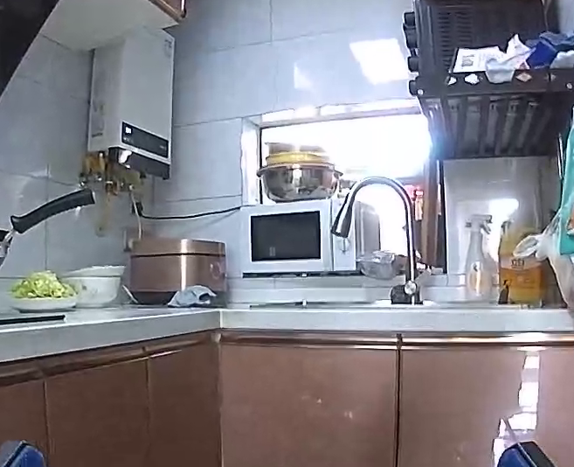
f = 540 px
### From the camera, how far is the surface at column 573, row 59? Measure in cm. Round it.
103 cm

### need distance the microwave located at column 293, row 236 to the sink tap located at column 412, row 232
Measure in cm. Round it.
42 cm

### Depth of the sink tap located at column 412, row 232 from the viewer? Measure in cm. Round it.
161 cm

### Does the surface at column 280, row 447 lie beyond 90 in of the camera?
no

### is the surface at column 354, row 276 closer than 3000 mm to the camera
yes

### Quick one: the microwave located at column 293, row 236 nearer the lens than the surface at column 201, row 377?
no

